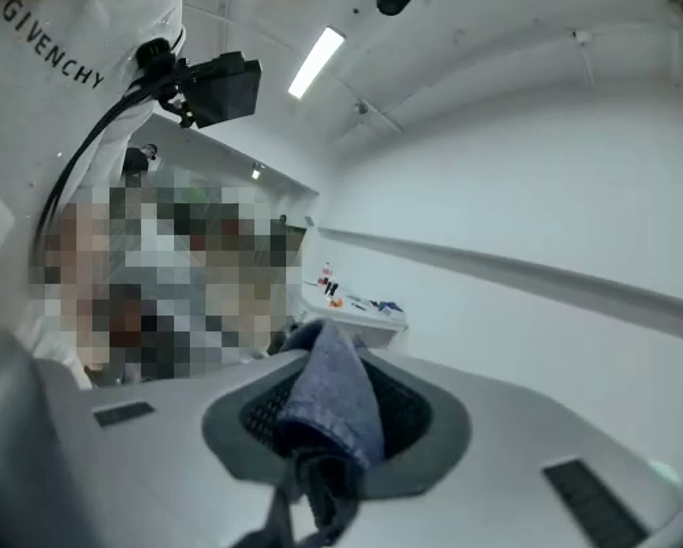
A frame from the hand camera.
How far away does pixel (506, 317) sit from the point where this was shot?
A: 10.64 m
B: 2.34 m
C: 4.99 m
D: 1.09 m
D
depth of pixel (470, 160)
A: 1.40 m
B: 2.51 m
A
Measured from the camera, is pixel (489, 145) farther than pixel (326, 83)?
A: Yes
B: No
B
In this picture, how far from the camera is pixel (419, 144)?
A: 1.03 m
B: 7.11 m
C: 3.73 m
D: 1.96 m
D
Find the depth of pixel (348, 132).
A: 2.91 m
B: 4.77 m
A
Let me know whether pixel (299, 95) is farther from the camera than 1 m.
A: No
B: Yes
B
Measure pixel (326, 83) to pixel (419, 144), straight line.
A: 1.57 m
B: 0.82 m
A
